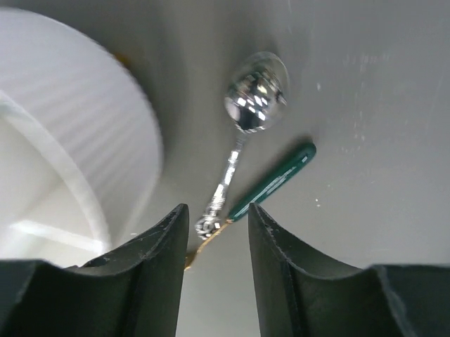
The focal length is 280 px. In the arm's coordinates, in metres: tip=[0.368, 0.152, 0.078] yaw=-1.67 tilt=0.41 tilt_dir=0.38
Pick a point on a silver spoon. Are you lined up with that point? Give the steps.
Silver spoon: pixel (255, 100)
Spot straight below the gripper: (234, 161)
Offset right in the picture ≈ 0.012 m
Offset up in the picture ≈ 0.047 m
Picture right, in the arm's axes = (cos(yaw), sin(yaw)) = (cos(-1.67), sin(-1.67)) = (-0.099, -0.995)
Picture up, in the arm's axes = (-sin(yaw), cos(yaw)) = (0.995, -0.099)
Move = offset right * picture right + offset up * picture up = 0.012 * (-0.099, -0.995) + 0.047 * (0.995, -0.099) = (0.046, -0.017) m
New position = tip + move = (0.368, 0.152) + (0.046, -0.017) = (0.414, 0.135) m
Length of the move = sqrt(0.046^2 + (-0.017)^2) = 0.049 m
Lined up (within 0.02 m)? 0.049 >= 0.02, so no
